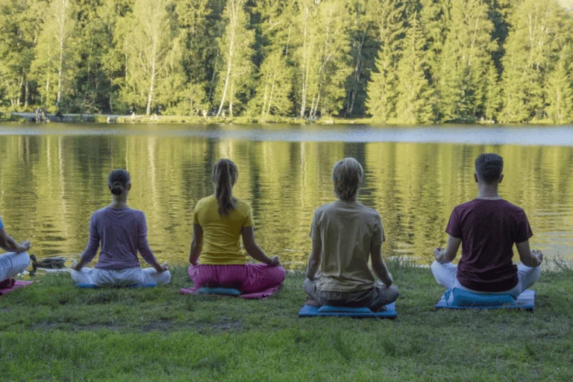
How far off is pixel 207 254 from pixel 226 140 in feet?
126

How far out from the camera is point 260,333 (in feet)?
16.1

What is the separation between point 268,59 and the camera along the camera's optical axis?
72812 mm

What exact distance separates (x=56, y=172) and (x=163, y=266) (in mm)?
20791

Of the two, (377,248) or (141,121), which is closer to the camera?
(377,248)

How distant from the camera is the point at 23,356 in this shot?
14.3 feet

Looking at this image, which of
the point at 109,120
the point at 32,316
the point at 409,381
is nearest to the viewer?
the point at 409,381

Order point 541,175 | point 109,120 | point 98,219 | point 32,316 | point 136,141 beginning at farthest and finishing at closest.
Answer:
point 109,120 > point 136,141 > point 541,175 > point 98,219 > point 32,316

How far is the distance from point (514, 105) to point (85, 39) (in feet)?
148

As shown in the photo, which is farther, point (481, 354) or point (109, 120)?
point (109, 120)

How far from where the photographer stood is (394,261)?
378 inches

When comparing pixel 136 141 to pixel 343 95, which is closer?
pixel 136 141

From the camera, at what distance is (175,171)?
89.1ft

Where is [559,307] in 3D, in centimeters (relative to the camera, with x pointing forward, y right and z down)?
(570, 211, 90)

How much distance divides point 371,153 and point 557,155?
29.4 feet

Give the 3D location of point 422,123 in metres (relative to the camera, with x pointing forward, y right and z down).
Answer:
(77.50, 14.30, -7.09)

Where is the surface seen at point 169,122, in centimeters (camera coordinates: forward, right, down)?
(6862, -1086, -635)

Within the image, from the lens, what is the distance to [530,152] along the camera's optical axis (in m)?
37.5

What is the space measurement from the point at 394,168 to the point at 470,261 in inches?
944

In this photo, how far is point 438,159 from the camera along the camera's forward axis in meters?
33.8

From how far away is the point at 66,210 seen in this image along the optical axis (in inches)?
727

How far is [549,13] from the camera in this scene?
78750 mm

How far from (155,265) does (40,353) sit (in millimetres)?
2452
